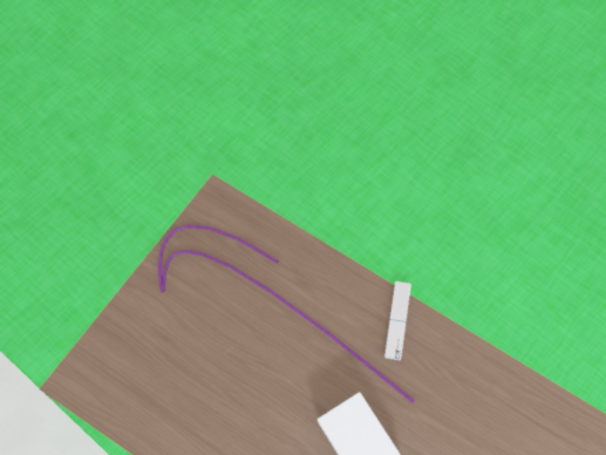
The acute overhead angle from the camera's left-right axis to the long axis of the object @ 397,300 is 80°.
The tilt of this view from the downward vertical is 24°.
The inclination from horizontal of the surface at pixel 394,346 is 0°.
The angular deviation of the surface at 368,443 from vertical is 90°.
